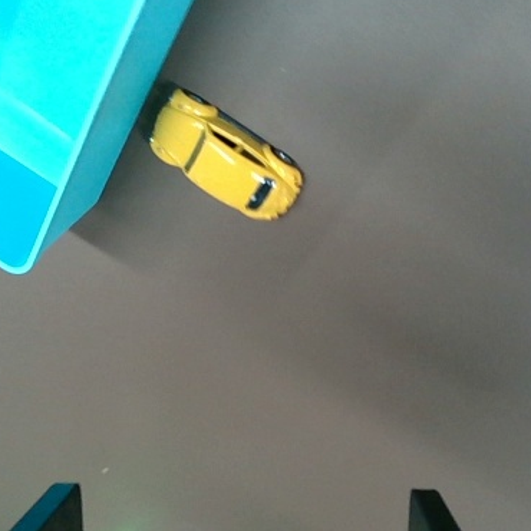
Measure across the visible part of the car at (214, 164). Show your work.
True size ~ 5.2 cm
Endpoints: (199, 188), (242, 125)
Size in the image = sqrt((242 - 199)**2 + (188 - 125)**2) = 76 px
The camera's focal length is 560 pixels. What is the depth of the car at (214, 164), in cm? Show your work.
Depth = focal length * true size / size in the image = 560 * 5.2 / 76 = 38.3 cm
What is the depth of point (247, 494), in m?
0.55
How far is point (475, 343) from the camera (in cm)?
42.2
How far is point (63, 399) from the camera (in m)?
0.53
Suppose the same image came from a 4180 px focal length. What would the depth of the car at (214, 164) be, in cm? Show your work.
Depth = focal length * true size / size in the image = 4180 * 5.2 / 76 = 286.0 cm
